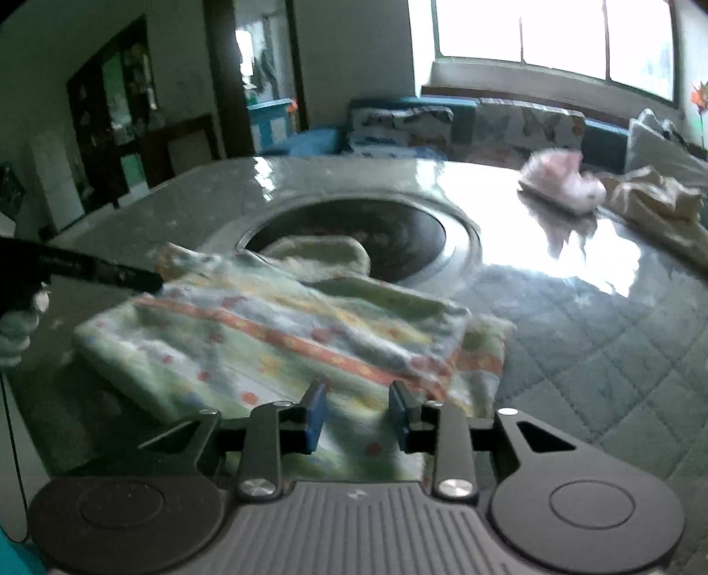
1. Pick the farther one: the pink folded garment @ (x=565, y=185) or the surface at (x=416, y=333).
pink folded garment @ (x=565, y=185)
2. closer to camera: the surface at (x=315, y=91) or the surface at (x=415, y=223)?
surface at (x=415, y=223)
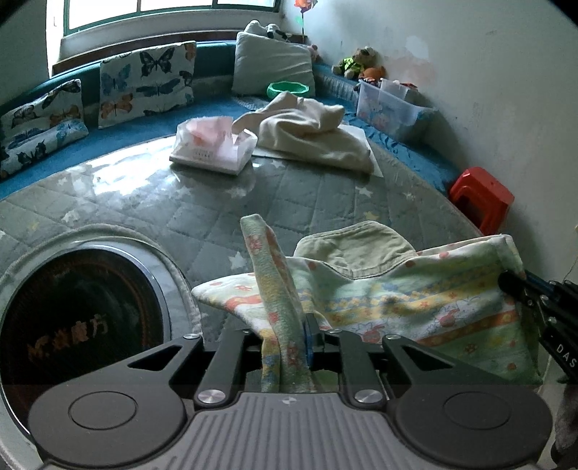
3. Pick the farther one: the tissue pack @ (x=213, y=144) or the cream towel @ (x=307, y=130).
cream towel
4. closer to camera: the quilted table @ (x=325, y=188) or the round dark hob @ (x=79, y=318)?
round dark hob
